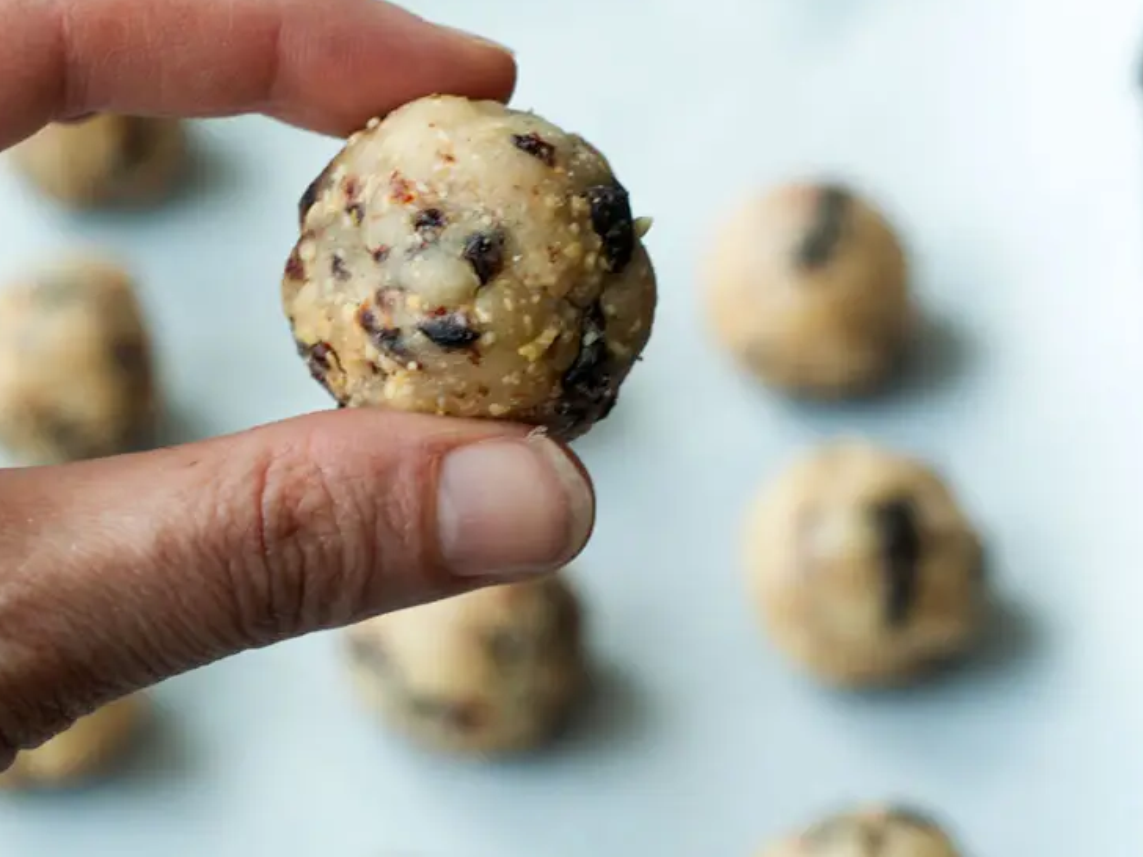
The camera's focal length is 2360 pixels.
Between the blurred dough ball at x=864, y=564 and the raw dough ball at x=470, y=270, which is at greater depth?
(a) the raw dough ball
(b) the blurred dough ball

b

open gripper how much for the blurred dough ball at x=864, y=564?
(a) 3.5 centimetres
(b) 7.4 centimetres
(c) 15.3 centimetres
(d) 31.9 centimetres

a

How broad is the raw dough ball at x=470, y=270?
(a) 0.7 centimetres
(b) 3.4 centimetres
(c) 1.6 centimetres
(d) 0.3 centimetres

b

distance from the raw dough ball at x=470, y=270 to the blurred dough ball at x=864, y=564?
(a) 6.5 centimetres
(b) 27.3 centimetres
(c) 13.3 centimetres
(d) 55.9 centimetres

c

